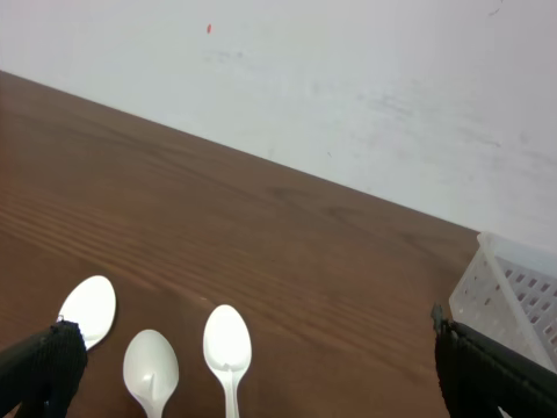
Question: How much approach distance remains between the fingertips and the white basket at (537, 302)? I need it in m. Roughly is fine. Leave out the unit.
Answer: 0.23

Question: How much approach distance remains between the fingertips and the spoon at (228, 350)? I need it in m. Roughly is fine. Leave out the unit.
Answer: 0.14

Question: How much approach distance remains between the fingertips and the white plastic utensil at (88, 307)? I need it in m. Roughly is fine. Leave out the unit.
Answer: 0.15

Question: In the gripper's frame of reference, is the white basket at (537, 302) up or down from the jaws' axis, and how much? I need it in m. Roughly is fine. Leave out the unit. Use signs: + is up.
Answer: -0.18

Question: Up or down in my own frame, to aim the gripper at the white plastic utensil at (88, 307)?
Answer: down

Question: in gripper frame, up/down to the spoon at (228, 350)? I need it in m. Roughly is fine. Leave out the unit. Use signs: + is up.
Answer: -0.15

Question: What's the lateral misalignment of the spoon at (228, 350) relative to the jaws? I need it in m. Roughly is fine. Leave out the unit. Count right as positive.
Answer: -0.02

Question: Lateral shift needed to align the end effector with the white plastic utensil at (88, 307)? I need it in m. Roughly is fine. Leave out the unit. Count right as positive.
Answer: -0.12

